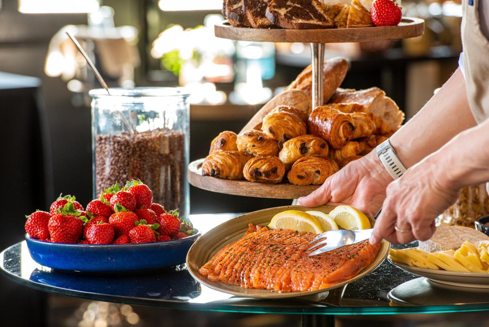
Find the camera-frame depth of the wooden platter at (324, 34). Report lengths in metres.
1.46
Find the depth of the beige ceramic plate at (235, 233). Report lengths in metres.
1.41
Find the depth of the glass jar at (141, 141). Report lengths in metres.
1.65
